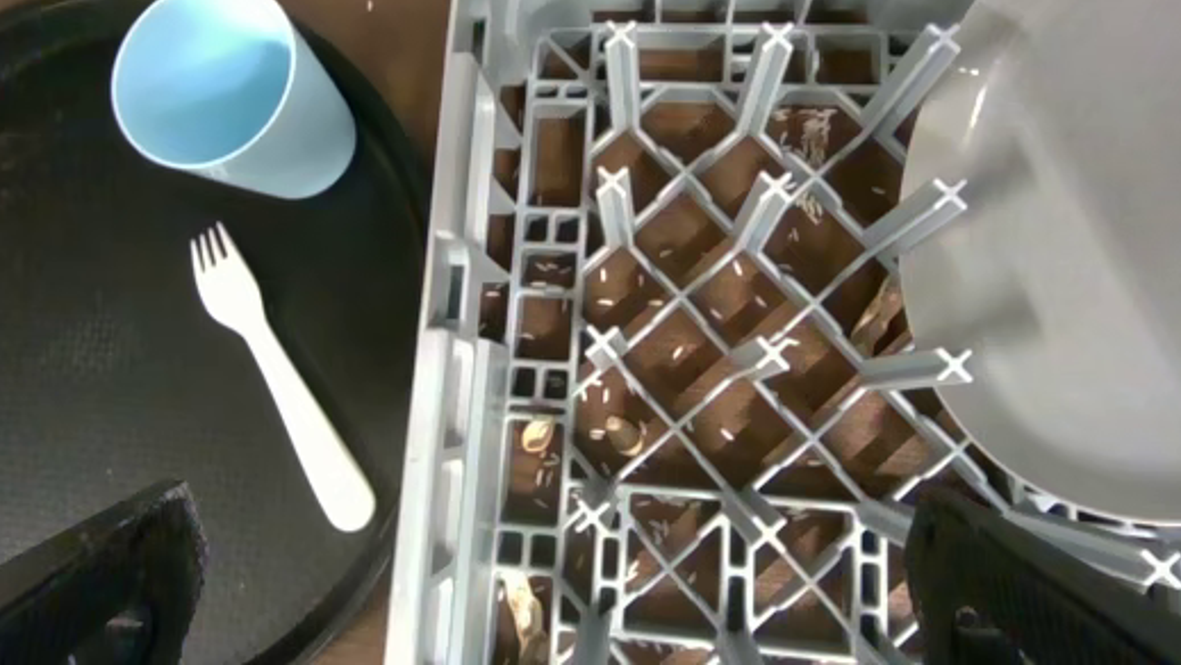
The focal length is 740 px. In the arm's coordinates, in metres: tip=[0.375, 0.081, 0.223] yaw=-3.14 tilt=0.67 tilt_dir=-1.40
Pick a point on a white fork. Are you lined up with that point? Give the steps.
White fork: at (228, 290)
Where the gripper would land if lowered vertically: (615, 458)
Offset right in the image ≈ -0.177 m
Offset up in the image ≈ 0.073 m
Image right, in the arm's axes = (cos(yaw), sin(yaw)) = (cos(-3.14), sin(-3.14)) = (-1.000, -0.002)
Image up, in the arm's axes = (-sin(yaw), cos(yaw)) = (0.002, -1.000)
Move = offset right · image right + offset up · image up = -0.177 · (-1.000, -0.002) + 0.073 · (0.002, -1.000) = (0.177, -0.073) m
Target = tip + move = (0.375, 0.081) + (0.177, -0.073) = (0.552, 0.008) m
Length of the move = √(0.177² + (-0.073)²) = 0.191 m
Lined up (within 0.02 m)? 0.191 ≥ 0.02, so no
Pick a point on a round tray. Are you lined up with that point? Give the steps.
Round tray: at (42, 383)
Where the gripper would land if lowered vertically: (615, 458)
Offset right in the image ≈ -0.277 m
Offset up in the image ≈ 0.030 m
Image right, in the arm's axes = (cos(yaw), sin(yaw)) = (cos(-3.14), sin(-3.14)) = (-1.000, -0.002)
Image up, in the arm's axes = (-sin(yaw), cos(yaw)) = (0.002, -1.000)
Move = offset right · image right + offset up · image up = -0.277 · (-1.000, -0.002) + 0.030 · (0.002, -1.000) = (0.277, -0.029) m
Target = tip + move = (0.375, 0.081) + (0.277, -0.029) = (0.652, 0.052) m
Length of the move = √(0.277² + (-0.029)²) = 0.279 m
Lined up (within 0.02 m)? 0.279 ≥ 0.02, so no
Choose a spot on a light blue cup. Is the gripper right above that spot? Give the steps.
Light blue cup: at (228, 105)
Where the gripper would land if lowered vertically: (615, 458)
Offset right in the image ≈ -0.168 m
Offset up in the image ≈ 0.151 m
Image right, in the arm's axes = (cos(yaw), sin(yaw)) = (cos(-3.14), sin(-3.14)) = (-1.000, -0.002)
Image up, in the arm's axes = (-sin(yaw), cos(yaw)) = (0.002, -1.000)
Move = offset right · image right + offset up · image up = -0.168 · (-1.000, -0.002) + 0.151 · (0.002, -1.000) = (0.168, -0.151) m
Target = tip + move = (0.375, 0.081) + (0.168, -0.151) = (0.543, -0.070) m
Length of the move = √(0.168² + (-0.151)²) = 0.226 m
Lined up (within 0.02 m)? 0.226 ≥ 0.02, so no
